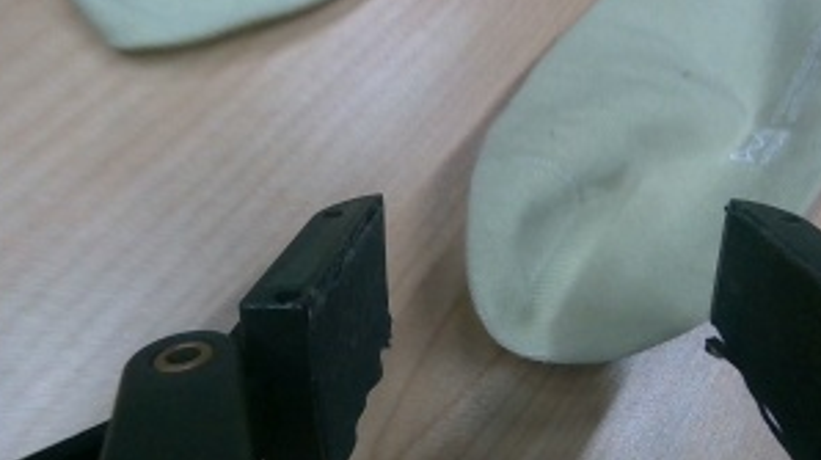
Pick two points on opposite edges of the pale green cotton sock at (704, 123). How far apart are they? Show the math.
True size ≈ 6.8 cm
Endpoints: (585, 19), (801, 208)
Size in pixels = √((801 − 585)² + (208 − 19)²) = 287 px
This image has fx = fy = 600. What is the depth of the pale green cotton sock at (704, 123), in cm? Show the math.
Distance = focal length × true size ÷ size in pixels = 600 × 6.8 ÷ 287 = 14.2 cm
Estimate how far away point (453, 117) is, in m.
0.14
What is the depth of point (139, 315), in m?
0.11
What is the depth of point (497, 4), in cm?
15.1
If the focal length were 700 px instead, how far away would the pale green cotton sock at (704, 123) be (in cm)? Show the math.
Distance = focal length × true size ÷ size in pixels = 700 × 6.8 ÷ 287 = 16.6 cm
